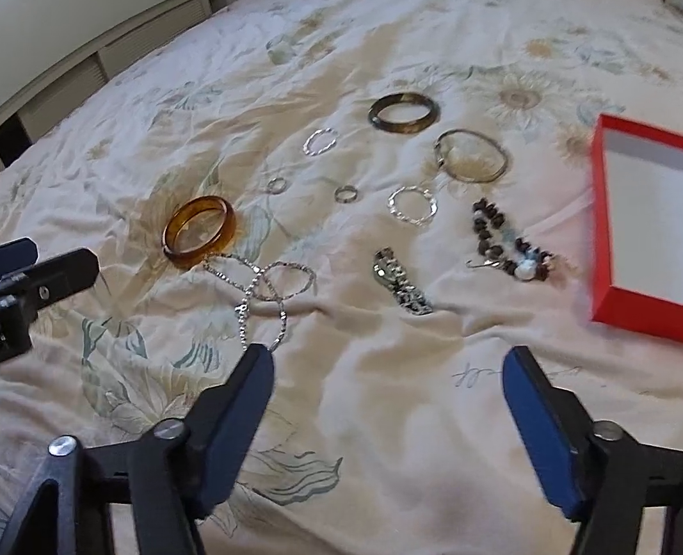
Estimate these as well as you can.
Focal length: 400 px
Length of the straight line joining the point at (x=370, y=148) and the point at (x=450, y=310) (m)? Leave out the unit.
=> 0.203
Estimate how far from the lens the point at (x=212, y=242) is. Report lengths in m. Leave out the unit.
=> 0.320
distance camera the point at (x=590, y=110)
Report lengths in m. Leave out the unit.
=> 0.346
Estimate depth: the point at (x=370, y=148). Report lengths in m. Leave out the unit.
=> 0.377
